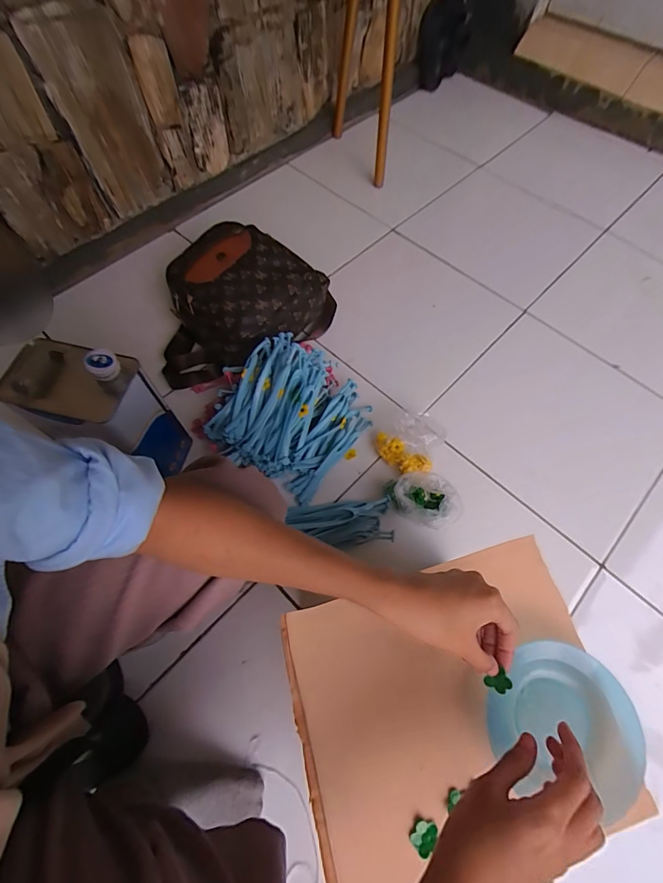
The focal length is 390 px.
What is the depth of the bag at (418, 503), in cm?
67.2
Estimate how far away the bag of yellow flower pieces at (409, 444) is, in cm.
71.8
